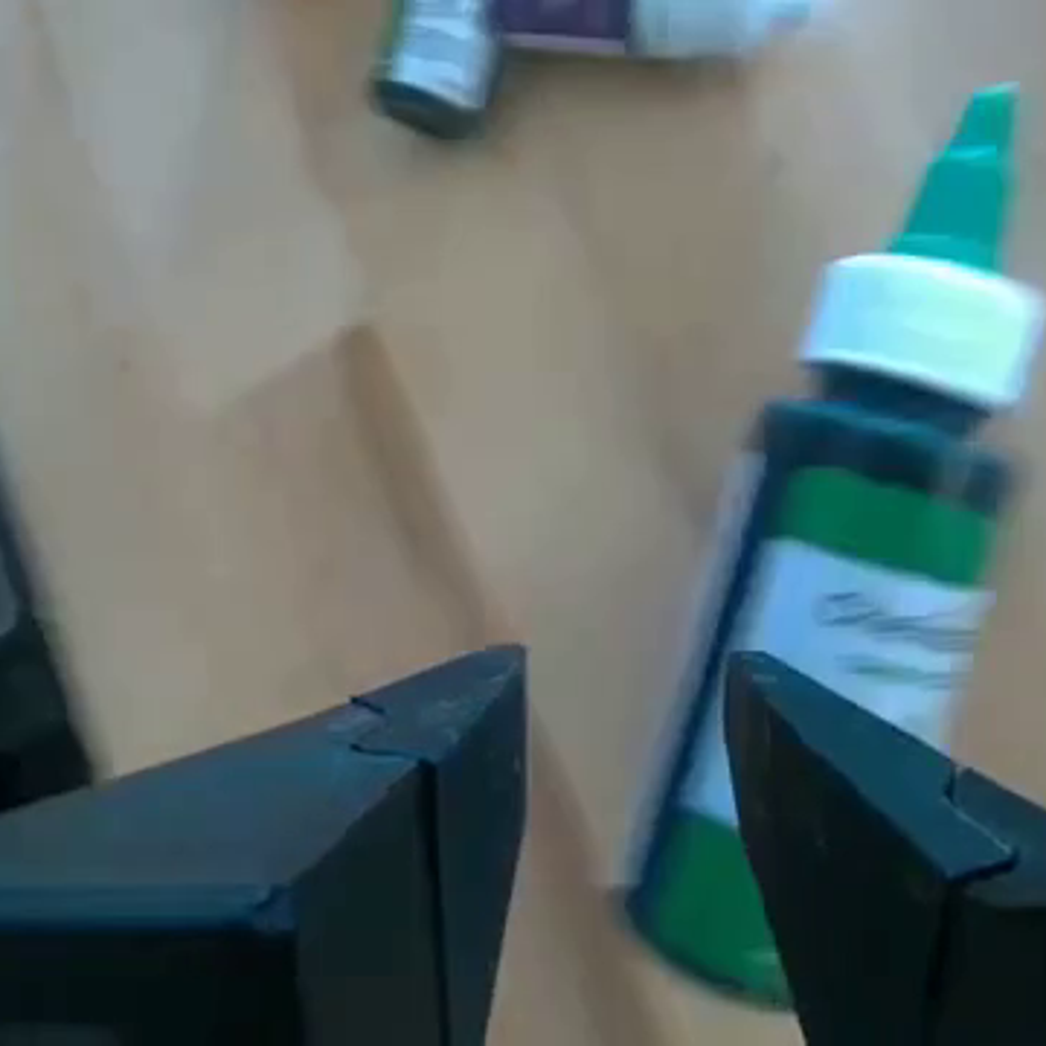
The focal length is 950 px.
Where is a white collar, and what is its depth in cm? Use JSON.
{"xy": [928, 326], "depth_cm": 11.2}
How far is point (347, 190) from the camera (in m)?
0.17
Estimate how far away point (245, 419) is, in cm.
18.1
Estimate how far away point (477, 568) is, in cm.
16.6
